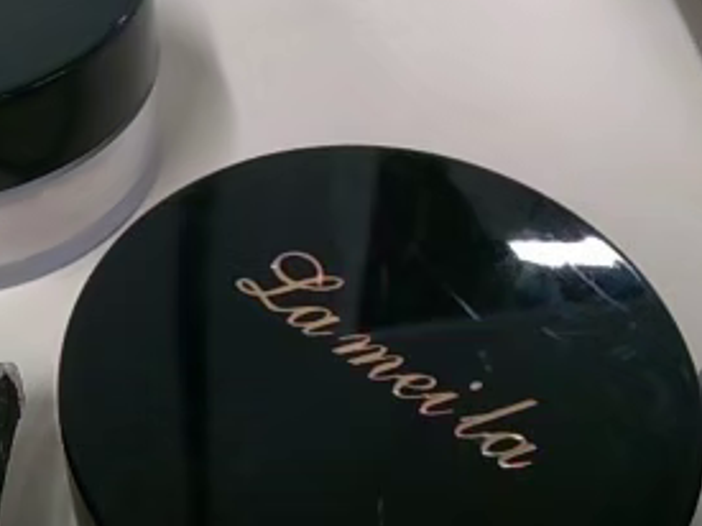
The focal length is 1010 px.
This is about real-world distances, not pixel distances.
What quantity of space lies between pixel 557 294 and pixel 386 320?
0.050ft

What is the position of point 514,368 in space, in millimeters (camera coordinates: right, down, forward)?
(13, 9, 82)

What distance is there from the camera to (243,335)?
3.23 inches

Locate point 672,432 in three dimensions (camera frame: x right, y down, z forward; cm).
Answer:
(2.5, 1.3, 8.0)

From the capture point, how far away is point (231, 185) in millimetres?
92

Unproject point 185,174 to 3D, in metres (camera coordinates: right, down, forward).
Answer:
(-0.022, -0.011, 0.131)

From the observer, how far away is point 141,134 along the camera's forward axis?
0.119 m

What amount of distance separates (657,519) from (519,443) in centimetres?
1.1

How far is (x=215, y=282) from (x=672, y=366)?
0.038 meters

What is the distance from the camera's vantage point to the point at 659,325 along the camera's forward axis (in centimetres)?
8.7

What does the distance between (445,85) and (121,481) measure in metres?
0.093

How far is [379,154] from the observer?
0.096 m

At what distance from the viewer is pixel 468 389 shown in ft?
0.263

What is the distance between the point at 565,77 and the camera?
154mm

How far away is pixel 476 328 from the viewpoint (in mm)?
84

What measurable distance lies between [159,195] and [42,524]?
4.7 centimetres

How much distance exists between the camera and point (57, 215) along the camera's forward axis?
111mm
